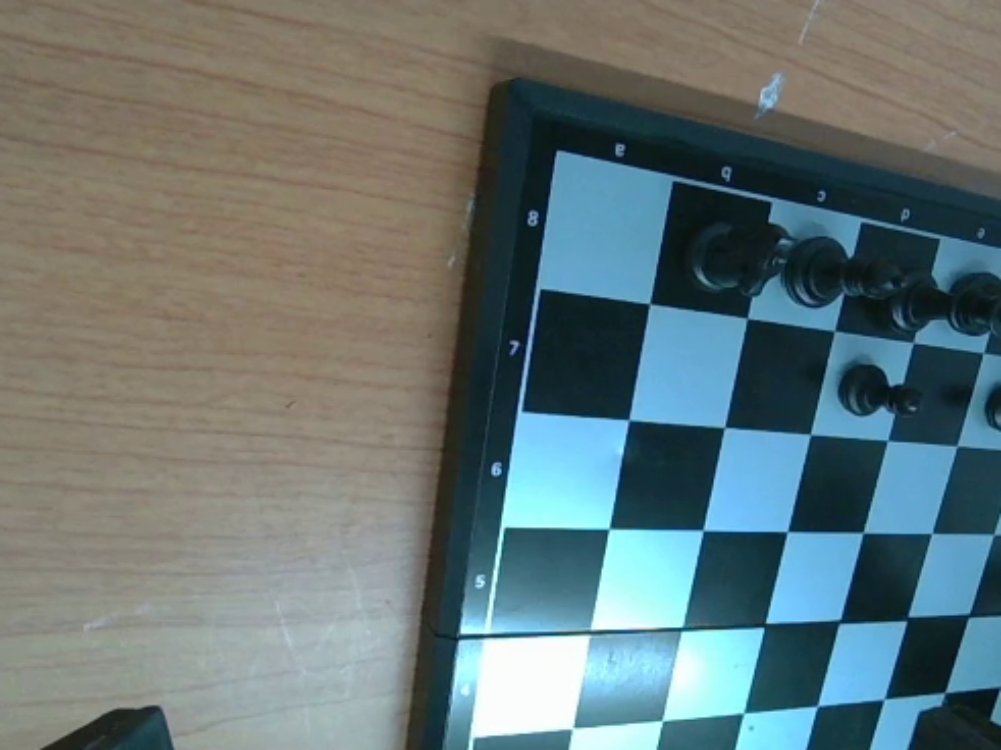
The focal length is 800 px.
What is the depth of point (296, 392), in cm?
20.0
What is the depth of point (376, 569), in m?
0.22
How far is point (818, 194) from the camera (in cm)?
21.9
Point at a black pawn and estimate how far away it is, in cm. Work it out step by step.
Pixel: (865, 390)
Edges: (838, 390), (916, 390)
Size in pixels = 916 − 838 = 78 px
Physical size ≈ 2.2 cm
Distance = focal length × physical size ÷ size in pixels = 800 × 2.2 ÷ 78 = 22.6 cm
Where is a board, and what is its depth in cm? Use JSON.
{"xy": [712, 583], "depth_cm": 24.5}
